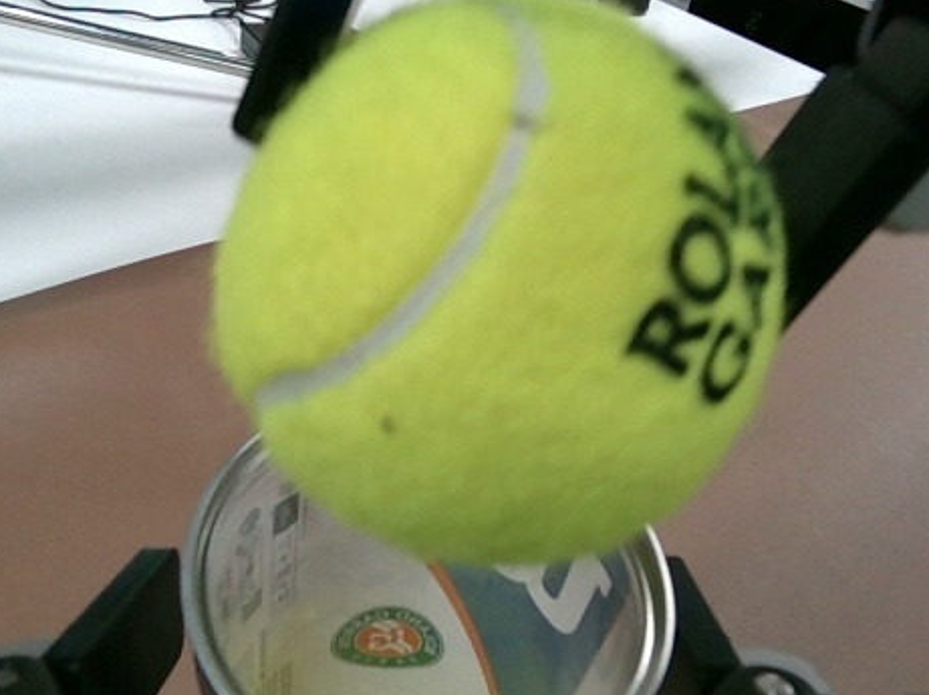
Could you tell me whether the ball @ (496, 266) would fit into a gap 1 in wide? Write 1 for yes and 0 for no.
0

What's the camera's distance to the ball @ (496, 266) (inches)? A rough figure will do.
3

